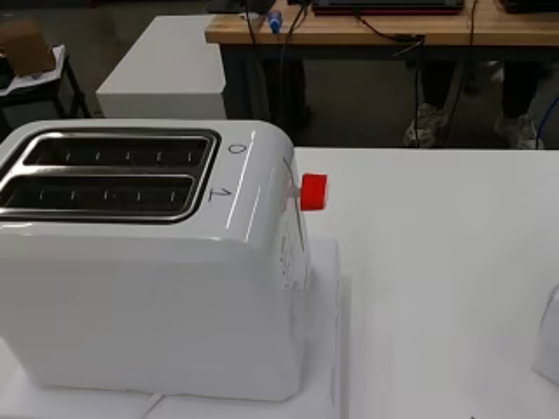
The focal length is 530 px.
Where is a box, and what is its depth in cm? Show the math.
Location: (23, 46)
Edges: (12, 21), (38, 72)
Span in the image = √((38 - 12)² + (72 - 21)²) = 57 px
Actual span ≈ 21.8 cm
Depth = focal length · actual span / span in the image = 530 · 21.8 / 57 = 202.7 cm
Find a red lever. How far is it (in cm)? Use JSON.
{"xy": [315, 184], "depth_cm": 41.8}
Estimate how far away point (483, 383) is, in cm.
48.5
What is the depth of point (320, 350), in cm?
46.2
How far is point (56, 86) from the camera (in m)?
2.04
